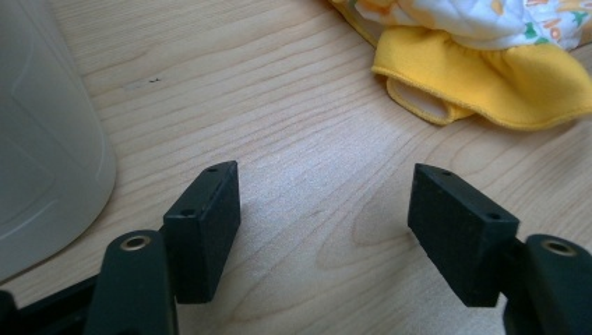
Q: Is the point at (x=259, y=240) nearer than 4 centimeters to the camera or not? Answer in JSON.
A: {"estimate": false}
Q: If I'm looking through this camera, how far away is the point at (x=379, y=232)? In cm, please. Answer in JSON.
A: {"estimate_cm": 10.9}
Q: How much farther from the viewer is the point at (x=451, y=151) than the point at (x=450, y=175)? In cm, please. Answer in JSON.
A: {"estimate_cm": 4.2}
Q: What's the distance from my viewpoint to the point at (x=38, y=108)? In cm, please. Answer in JSON.
A: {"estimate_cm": 7.1}
Q: Quick one: depth of the point at (x=183, y=92)? In cm, please. Answer in JSON.
A: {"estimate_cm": 13.5}
Q: From this vantage point, how far off is the point at (x=16, y=138)? In cm, please. Answer in JSON.
A: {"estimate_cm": 6.7}
Q: In three-dimensional space, how far apart are the point at (x=451, y=151) and the point at (x=183, y=92)? In cm, please. Answer in JSON.
A: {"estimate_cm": 11.9}
Q: What's the straight distance from the point at (x=379, y=232) over to the point at (x=450, y=175)? In cm, please. Answer in JSON.
A: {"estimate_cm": 3.4}
